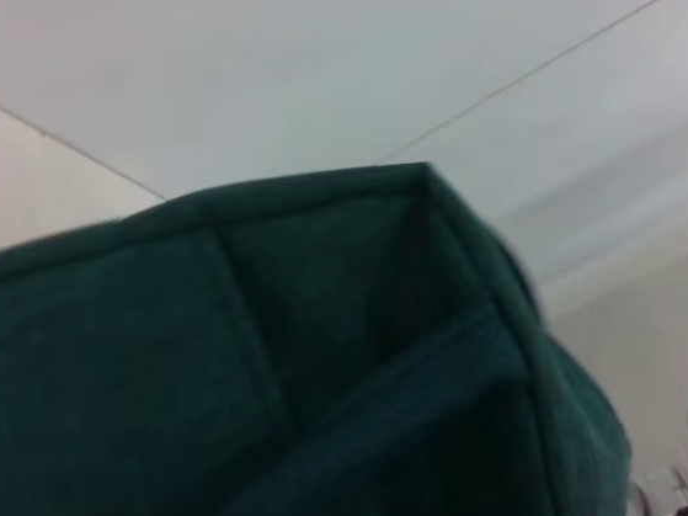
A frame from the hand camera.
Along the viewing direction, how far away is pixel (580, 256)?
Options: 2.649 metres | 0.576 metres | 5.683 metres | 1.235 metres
1.235 metres
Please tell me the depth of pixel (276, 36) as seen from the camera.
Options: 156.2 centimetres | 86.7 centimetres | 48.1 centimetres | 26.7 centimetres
48.1 centimetres
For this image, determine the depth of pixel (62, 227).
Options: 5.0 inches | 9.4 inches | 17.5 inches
17.5 inches
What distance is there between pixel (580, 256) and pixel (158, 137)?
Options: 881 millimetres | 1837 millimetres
881 millimetres
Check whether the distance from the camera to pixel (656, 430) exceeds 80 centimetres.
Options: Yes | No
Yes
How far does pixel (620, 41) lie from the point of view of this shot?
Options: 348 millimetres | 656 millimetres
656 millimetres
